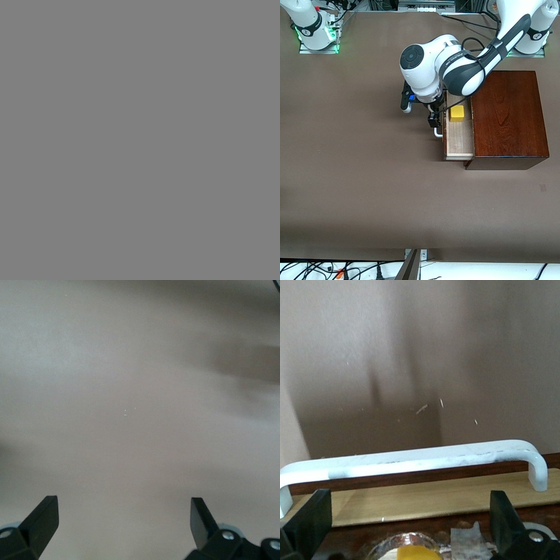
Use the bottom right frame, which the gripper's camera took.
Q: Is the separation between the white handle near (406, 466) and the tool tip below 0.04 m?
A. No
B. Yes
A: B
